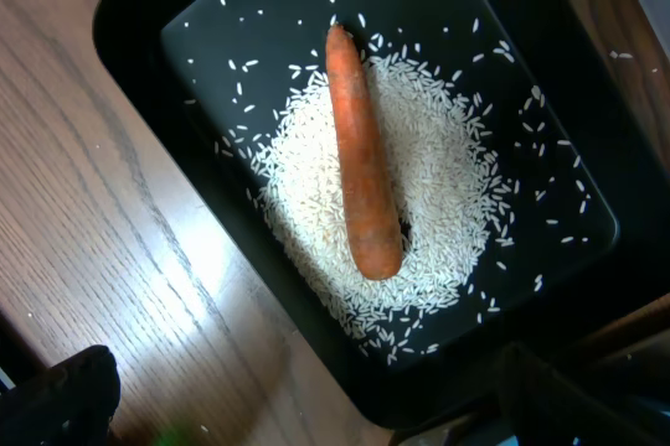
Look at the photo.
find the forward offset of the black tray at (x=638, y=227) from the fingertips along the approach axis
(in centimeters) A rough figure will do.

12

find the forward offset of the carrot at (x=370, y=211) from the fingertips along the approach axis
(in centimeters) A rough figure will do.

12

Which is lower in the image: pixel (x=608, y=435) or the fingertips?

pixel (x=608, y=435)

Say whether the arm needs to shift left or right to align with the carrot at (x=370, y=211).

right

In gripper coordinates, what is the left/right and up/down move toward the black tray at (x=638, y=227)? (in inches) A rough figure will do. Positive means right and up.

[7, -1]

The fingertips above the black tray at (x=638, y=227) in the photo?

no

